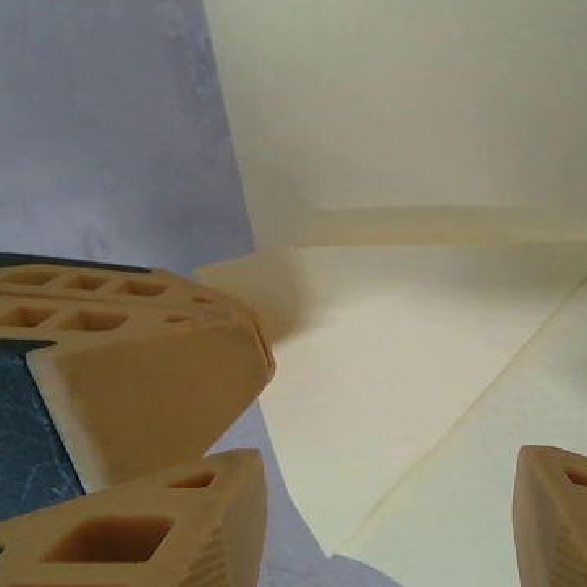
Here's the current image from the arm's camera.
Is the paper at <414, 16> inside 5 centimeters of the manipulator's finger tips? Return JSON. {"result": false}
